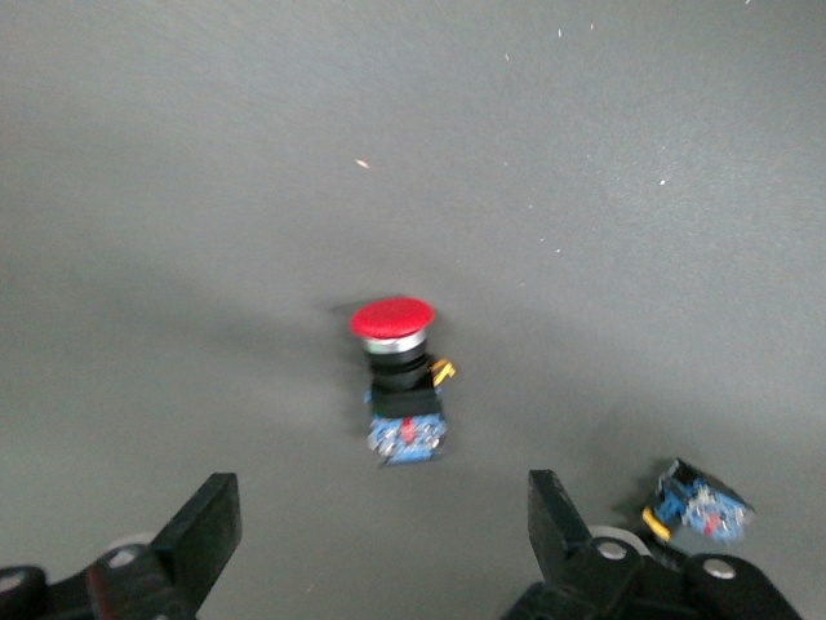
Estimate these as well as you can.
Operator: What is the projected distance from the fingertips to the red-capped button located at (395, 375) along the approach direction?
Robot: Roughly 2.7 inches.
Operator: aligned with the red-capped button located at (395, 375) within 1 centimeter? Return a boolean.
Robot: false
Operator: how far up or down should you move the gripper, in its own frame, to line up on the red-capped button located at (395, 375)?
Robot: 1.1 inches up.
